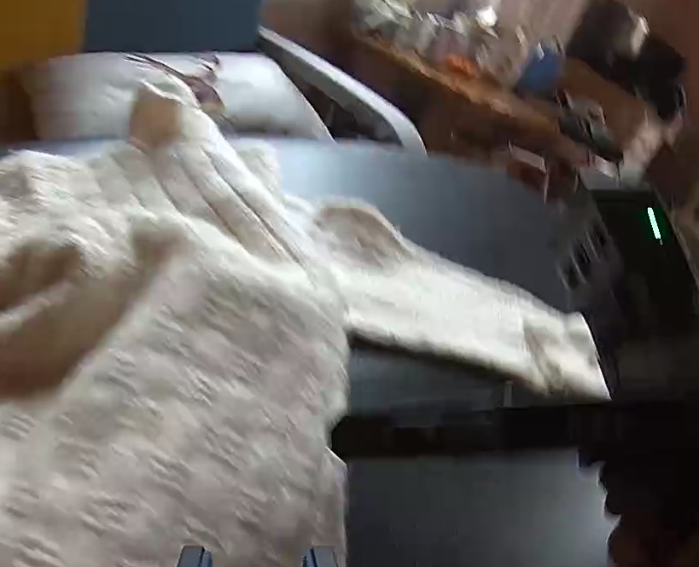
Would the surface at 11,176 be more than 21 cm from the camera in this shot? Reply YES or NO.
YES
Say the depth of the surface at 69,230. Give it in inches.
9.2 in
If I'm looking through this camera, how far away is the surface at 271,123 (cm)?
87.6 cm
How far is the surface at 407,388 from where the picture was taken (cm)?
33.6 cm
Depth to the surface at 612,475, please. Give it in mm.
150 mm
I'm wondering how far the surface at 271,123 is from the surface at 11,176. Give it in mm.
608 mm
